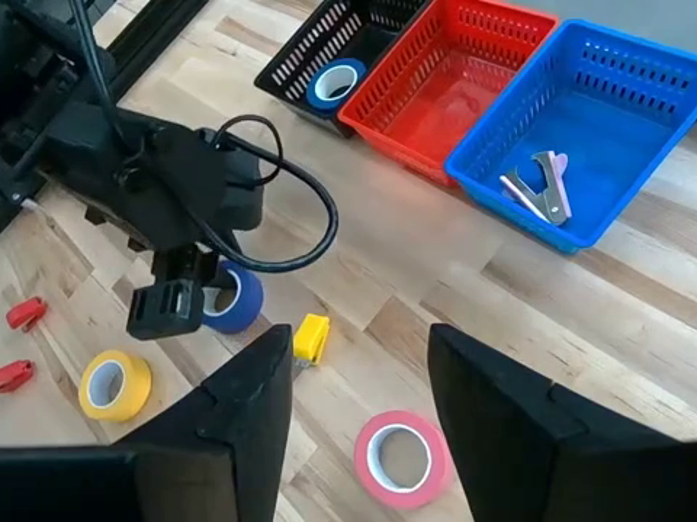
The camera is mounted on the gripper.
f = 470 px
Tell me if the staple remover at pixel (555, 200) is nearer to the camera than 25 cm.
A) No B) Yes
A
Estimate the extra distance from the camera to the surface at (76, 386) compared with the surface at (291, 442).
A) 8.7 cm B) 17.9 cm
A
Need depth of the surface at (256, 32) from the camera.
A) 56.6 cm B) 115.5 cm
A
